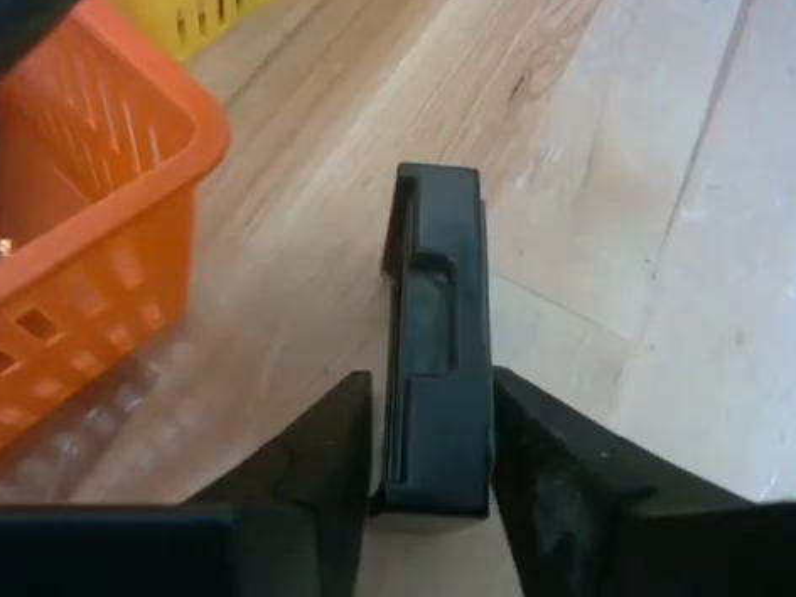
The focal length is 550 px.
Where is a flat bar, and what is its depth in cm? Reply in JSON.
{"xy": [439, 378], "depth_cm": 8.5}
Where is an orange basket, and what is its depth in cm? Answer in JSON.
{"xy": [59, 243], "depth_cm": 6.9}
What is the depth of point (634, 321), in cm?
13.1
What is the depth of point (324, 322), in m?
0.12
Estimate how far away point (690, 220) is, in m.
0.15
